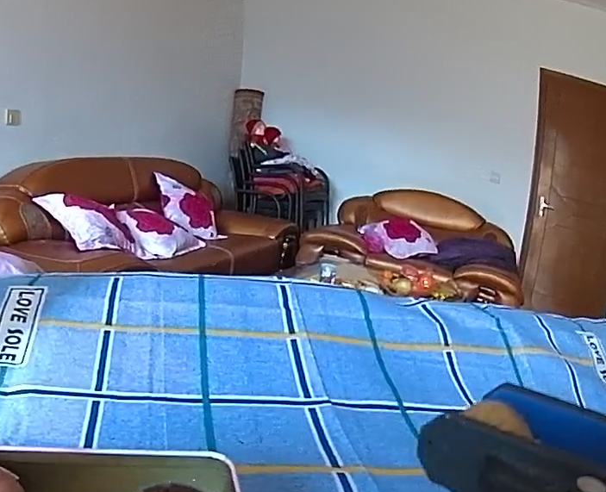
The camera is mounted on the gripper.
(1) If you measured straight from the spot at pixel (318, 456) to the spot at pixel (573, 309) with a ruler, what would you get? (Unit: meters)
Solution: 4.340 meters
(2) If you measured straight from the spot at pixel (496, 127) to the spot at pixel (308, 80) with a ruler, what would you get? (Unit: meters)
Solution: 1.624 meters
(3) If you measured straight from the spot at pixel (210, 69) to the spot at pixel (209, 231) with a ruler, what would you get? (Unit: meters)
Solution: 1.785 meters
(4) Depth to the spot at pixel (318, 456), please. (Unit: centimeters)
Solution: 31.8 centimeters
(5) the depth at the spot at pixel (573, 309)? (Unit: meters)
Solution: 4.003 meters
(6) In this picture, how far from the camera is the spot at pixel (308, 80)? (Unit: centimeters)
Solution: 450.7 centimeters
